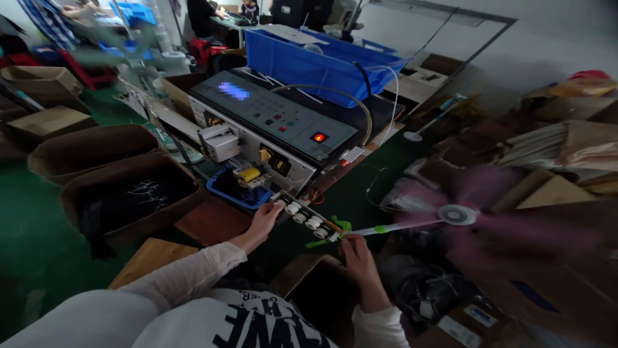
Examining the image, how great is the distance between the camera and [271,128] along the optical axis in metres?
0.372

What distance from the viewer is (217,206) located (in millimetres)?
787

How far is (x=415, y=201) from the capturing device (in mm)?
1719

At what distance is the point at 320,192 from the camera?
0.664 metres

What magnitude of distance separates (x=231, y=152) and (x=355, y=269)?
43.5 cm

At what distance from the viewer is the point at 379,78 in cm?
41.6

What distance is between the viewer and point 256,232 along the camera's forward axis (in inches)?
13.45

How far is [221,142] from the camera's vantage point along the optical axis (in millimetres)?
359

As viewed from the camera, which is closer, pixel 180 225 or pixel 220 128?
pixel 220 128

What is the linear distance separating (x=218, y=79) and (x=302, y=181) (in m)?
0.423

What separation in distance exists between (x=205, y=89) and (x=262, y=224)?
0.468 metres

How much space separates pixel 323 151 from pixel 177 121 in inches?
18.17

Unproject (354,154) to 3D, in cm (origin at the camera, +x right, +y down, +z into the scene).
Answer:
(20.0, -11.8, 85.1)

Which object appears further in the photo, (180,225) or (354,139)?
(180,225)

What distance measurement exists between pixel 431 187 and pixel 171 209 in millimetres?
2228

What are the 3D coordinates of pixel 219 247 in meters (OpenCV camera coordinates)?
(-0.171, 0.187, 0.293)

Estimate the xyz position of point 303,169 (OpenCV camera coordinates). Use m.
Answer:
(-0.014, -0.011, 0.359)

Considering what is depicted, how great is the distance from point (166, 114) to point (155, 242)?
71.3 cm

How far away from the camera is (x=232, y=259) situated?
0.941 feet

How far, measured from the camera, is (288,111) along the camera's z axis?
0.392 m
